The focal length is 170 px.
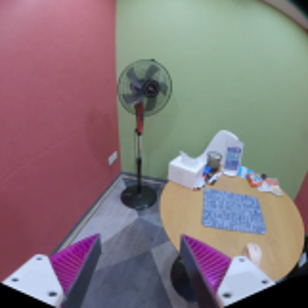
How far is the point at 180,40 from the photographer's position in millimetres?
1321

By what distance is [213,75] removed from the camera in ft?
4.562

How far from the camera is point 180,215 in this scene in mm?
631

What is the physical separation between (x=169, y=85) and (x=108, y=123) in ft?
2.460

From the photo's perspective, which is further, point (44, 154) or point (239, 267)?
point (44, 154)

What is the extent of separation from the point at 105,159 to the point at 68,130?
66.4 centimetres

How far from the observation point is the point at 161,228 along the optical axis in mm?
1407

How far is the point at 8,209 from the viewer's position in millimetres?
643

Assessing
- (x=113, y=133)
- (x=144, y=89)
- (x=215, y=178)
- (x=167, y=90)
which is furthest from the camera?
(x=113, y=133)

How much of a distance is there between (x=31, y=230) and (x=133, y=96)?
1.192 metres

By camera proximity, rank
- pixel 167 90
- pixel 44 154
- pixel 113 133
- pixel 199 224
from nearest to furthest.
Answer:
pixel 199 224 < pixel 44 154 < pixel 167 90 < pixel 113 133

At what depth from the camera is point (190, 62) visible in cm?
139.5

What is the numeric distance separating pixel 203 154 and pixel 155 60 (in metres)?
1.022

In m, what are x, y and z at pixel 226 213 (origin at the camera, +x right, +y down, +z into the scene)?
(0.315, 0.241, 0.634)

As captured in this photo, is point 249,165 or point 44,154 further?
point 249,165

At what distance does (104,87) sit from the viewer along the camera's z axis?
4.843 feet

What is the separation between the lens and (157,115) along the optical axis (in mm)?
1721

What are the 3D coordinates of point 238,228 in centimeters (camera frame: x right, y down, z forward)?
(34.2, 28.0, 55.4)

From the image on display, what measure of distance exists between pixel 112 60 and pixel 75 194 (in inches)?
53.30

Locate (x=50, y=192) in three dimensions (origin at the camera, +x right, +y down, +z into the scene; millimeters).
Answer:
(-734, 255, 1007)

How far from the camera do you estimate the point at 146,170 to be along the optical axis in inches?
80.41

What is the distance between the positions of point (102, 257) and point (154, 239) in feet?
1.514

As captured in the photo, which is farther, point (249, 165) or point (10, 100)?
point (249, 165)
